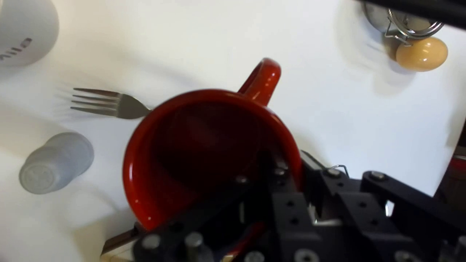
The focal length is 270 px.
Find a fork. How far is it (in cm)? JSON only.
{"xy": [117, 104], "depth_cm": 27.2}
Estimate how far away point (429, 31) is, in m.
0.315
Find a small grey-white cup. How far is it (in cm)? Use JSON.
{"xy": [60, 160], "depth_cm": 21.2}
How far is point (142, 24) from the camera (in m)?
0.270
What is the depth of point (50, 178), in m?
0.206
